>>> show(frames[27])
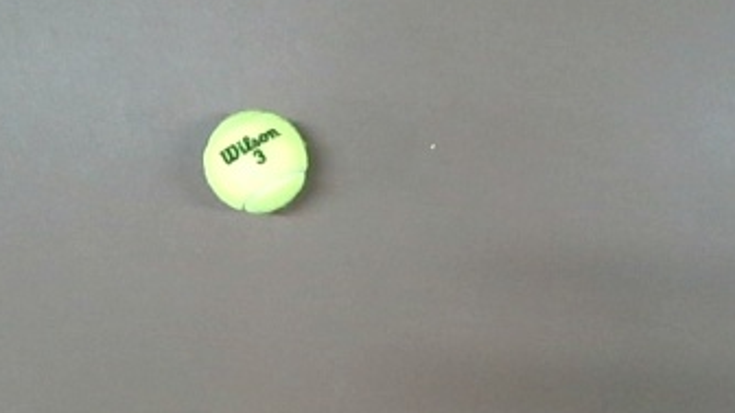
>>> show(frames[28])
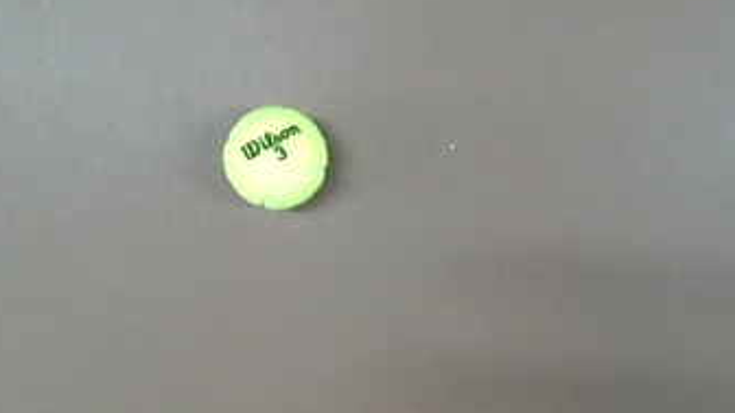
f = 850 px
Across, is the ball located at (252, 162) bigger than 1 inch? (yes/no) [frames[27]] yes
